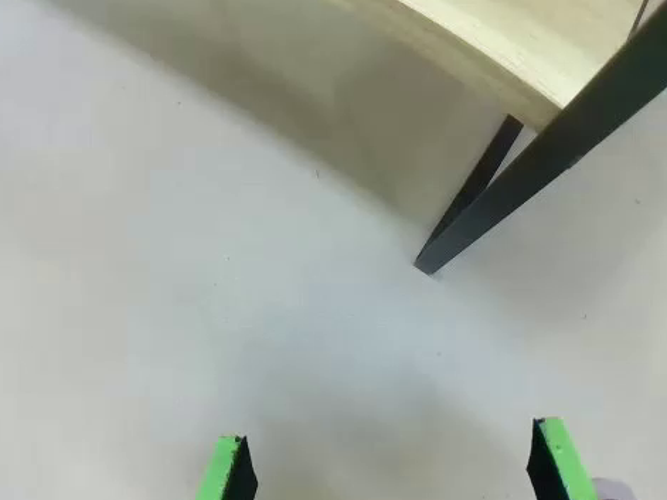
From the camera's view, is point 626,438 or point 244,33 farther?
point 244,33

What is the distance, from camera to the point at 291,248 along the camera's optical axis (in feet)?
0.774

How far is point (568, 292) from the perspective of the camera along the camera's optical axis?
9.40 inches

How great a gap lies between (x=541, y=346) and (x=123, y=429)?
20.2 cm

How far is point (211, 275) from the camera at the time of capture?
23.2cm

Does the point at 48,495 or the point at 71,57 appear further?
the point at 71,57

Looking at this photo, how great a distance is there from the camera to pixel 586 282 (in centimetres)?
24.0

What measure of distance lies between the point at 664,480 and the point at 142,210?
1.013ft

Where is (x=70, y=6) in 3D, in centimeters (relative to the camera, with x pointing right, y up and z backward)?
(-15.7, 15.1, -26.0)

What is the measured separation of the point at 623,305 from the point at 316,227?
16.3 centimetres

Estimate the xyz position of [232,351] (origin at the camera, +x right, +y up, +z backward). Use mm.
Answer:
(-45, -45, -225)

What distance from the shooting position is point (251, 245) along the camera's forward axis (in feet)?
0.772

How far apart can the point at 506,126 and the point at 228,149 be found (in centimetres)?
14.1

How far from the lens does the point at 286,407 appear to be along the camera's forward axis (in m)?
0.221

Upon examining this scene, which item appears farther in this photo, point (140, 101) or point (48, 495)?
point (140, 101)

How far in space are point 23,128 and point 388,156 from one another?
19.7 centimetres

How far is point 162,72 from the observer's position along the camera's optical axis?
252mm

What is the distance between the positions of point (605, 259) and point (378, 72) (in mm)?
152

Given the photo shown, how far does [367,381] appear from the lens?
0.225 metres

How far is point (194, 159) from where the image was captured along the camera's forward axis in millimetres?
243

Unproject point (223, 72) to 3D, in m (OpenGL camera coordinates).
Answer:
(-0.056, 0.093, -0.254)
